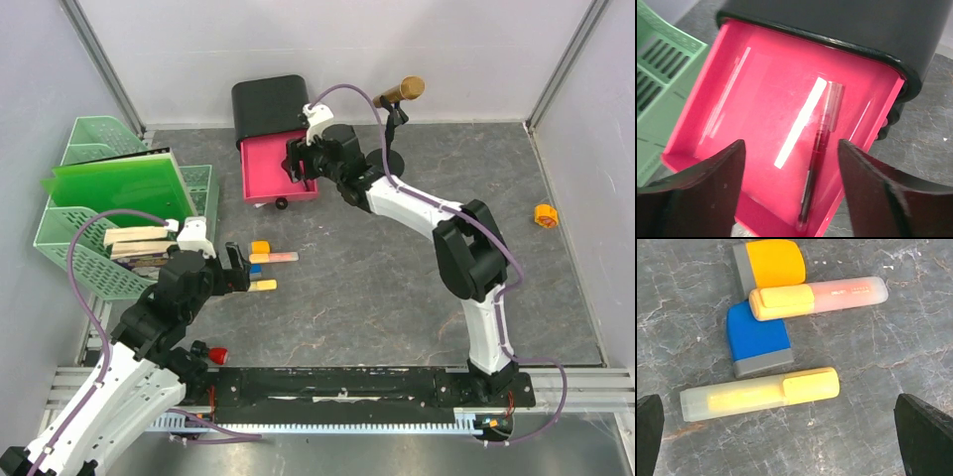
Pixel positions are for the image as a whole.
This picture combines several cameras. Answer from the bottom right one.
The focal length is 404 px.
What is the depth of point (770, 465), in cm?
29.9
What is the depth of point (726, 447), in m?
0.29
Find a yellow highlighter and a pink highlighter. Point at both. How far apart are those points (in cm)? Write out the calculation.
Yellow highlighter: at (760, 394), depth ≈ 29.2 cm
Pink highlighter: at (820, 298), depth ≈ 29.9 cm
Offset in the image plane ≈ 8.3 cm
Depth offset = 29.9 - 29.2 = 0.7 cm
Total distance = √(offset in the image plane² + depth offset²) = √(8.3² + 0.7²) = 8.3 cm
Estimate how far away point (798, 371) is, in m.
0.32
